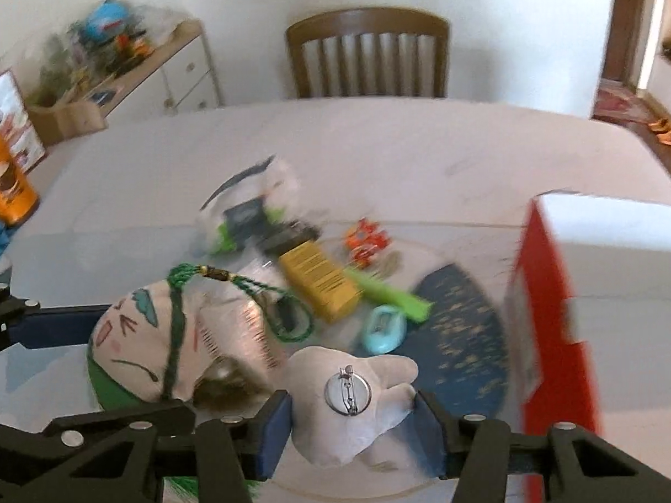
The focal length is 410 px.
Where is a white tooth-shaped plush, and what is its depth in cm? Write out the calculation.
Pixel: (327, 437)
Edges: (340, 465), (353, 356)
Span in the image = √((353 − 340)² + (465 − 356)²) = 110 px
Actual span ≈ 3.9 cm
Depth = focal length × actual span / span in the image = 410 × 3.9 / 110 = 14.5 cm
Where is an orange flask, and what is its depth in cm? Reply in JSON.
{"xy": [8, 178], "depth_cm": 45.3}
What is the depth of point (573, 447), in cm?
7.7
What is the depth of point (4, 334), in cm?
13.8
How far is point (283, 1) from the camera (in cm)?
98.3
